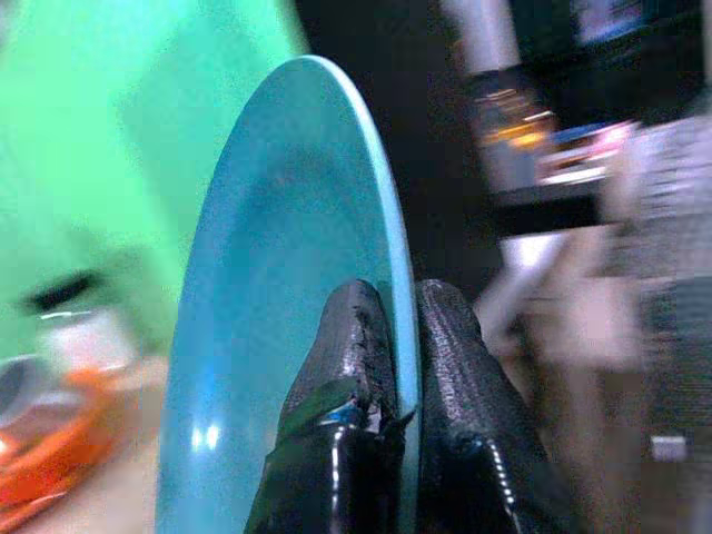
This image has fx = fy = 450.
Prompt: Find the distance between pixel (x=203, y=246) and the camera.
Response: 8.4in

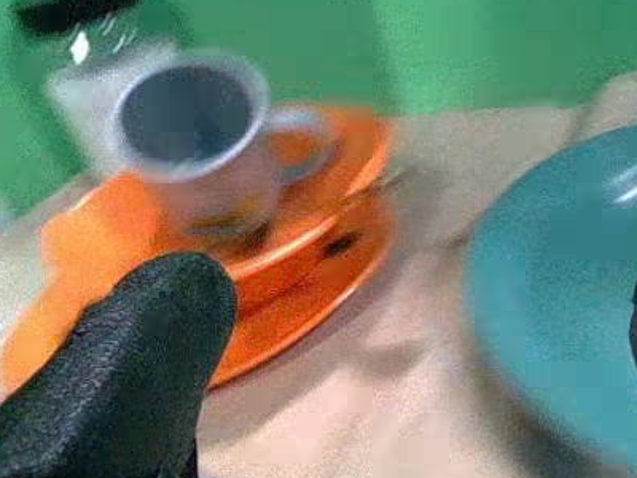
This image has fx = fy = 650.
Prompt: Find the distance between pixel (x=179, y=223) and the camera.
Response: 14.3in

